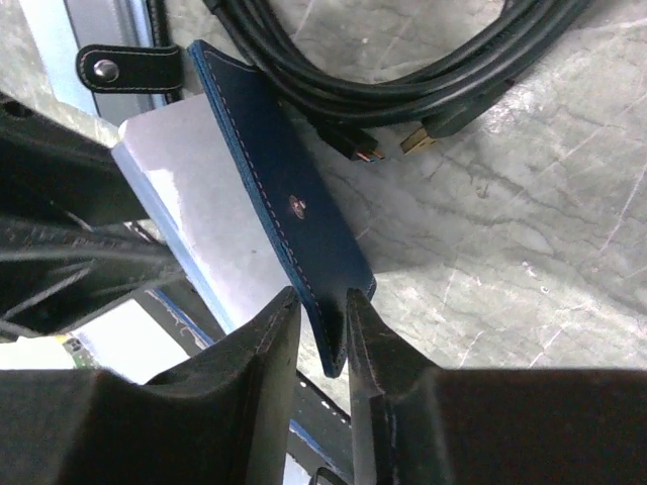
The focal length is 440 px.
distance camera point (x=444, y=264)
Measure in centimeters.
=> 17.6cm
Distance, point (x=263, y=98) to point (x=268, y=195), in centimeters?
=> 5.2cm
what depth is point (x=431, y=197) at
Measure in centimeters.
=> 16.5cm
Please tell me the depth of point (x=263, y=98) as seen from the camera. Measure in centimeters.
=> 17.3cm
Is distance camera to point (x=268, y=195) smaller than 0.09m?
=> No
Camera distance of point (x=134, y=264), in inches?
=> 6.7in
